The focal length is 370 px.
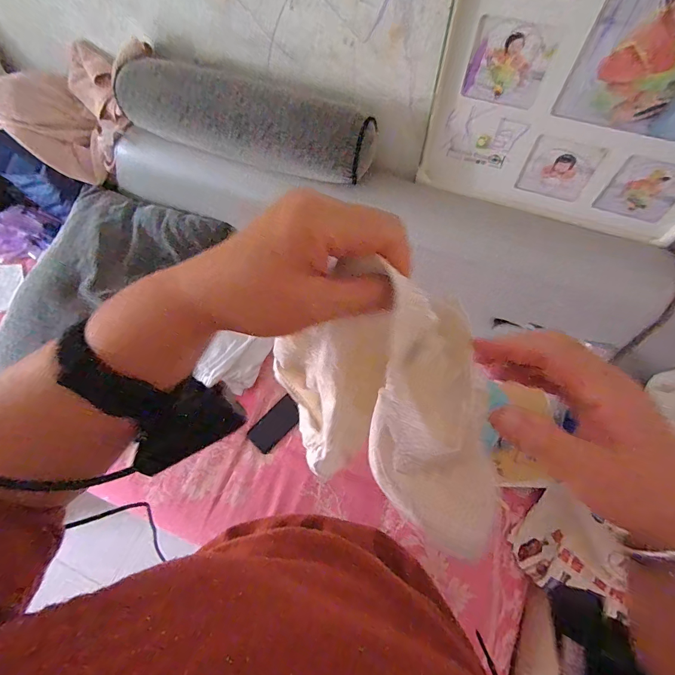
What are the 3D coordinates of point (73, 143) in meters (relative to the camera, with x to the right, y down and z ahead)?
(-0.721, -0.530, 1.013)

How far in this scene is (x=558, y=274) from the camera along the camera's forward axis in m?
0.89

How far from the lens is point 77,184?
107.5cm

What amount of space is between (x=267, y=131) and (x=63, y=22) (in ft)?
2.37

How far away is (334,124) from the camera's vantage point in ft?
2.49

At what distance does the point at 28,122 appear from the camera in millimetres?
968

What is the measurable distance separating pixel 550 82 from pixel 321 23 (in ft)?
1.44

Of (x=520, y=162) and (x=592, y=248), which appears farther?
(x=592, y=248)

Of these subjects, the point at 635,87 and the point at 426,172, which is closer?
the point at 635,87

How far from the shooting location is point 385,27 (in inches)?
26.80

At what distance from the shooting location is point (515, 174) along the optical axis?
0.80 metres

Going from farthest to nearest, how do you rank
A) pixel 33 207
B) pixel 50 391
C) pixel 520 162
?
pixel 33 207 → pixel 520 162 → pixel 50 391

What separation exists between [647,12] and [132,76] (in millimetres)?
945

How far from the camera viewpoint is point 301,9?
708 millimetres

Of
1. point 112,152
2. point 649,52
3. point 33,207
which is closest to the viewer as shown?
point 649,52

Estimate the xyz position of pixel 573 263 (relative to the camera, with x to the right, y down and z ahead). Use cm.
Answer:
(55.2, -17.3, 86.8)

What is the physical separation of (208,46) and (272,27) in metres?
0.18

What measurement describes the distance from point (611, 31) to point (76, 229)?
1224mm

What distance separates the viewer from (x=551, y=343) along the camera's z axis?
22.5cm

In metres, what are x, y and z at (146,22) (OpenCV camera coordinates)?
(-0.442, -0.729, 0.859)

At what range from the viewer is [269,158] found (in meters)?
0.81

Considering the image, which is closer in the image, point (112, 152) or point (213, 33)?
point (213, 33)

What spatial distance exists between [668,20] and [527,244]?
0.44 metres
